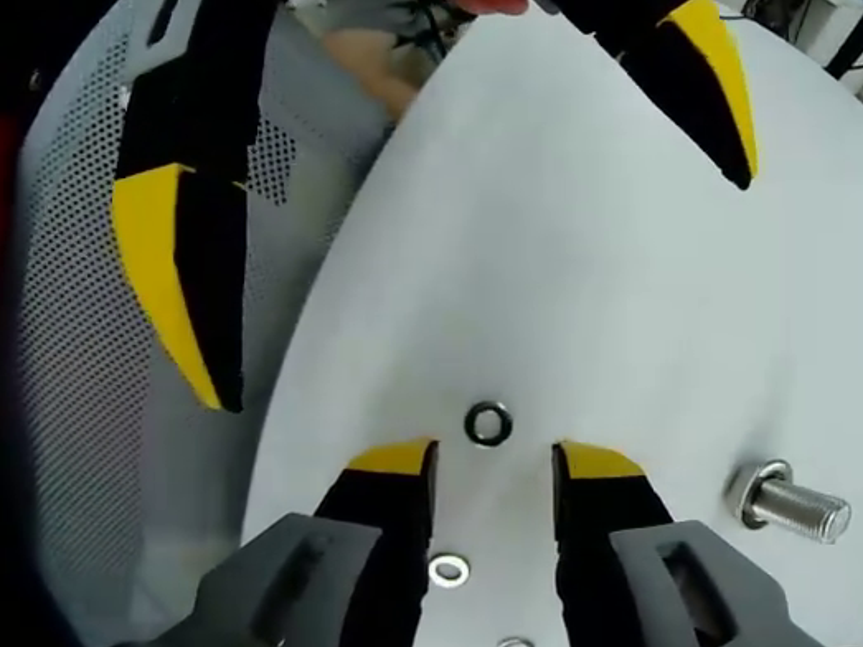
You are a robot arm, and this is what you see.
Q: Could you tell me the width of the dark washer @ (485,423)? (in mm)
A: 20 millimeters
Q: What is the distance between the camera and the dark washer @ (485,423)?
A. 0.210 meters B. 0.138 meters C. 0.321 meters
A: B
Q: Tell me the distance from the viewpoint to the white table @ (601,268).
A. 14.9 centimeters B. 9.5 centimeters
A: A
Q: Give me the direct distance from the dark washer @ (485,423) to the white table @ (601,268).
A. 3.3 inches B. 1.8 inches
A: A
